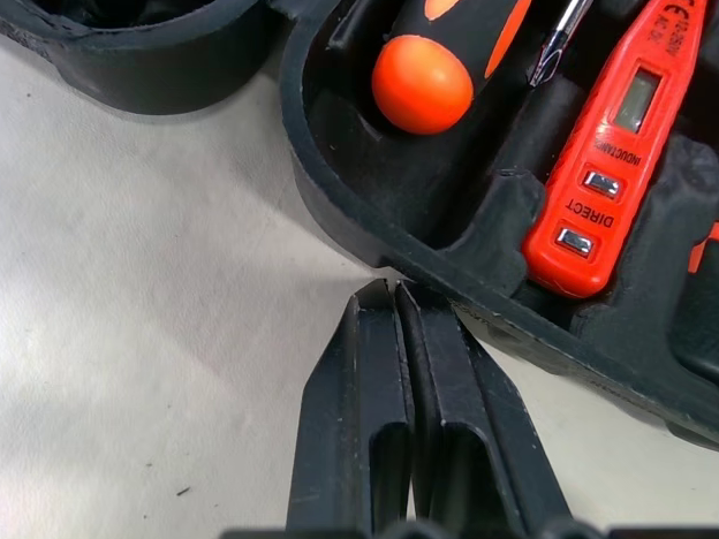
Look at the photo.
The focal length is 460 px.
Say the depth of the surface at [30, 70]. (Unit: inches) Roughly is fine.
Maybe 4 inches.
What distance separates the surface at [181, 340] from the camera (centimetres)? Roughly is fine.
Its depth is about 10 centimetres.
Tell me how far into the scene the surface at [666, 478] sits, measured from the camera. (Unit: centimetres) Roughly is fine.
Estimated at 11 centimetres.
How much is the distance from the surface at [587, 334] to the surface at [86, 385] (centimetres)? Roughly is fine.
~10 centimetres
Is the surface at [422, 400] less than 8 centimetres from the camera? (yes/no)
Yes
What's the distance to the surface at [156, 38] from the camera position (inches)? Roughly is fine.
About 3 inches.
